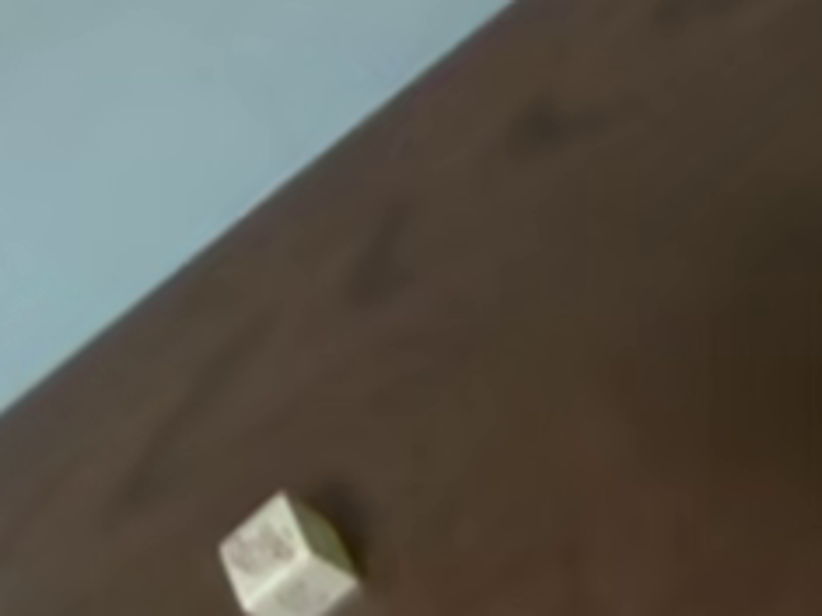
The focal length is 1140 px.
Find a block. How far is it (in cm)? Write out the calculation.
Pixel: (285, 558)
Endpoints: (241, 608), (331, 530)
Span in pixels = √((331 - 241)² + (608 - 530)²) = 119 px
Actual span ≈ 3.8 cm
Distance from the camera = focal length · actual span / span in pixels = 1140 · 3.8 / 119 = 36.4 cm
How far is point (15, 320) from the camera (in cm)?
56.9
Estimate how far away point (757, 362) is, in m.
0.34
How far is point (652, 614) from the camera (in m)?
0.32
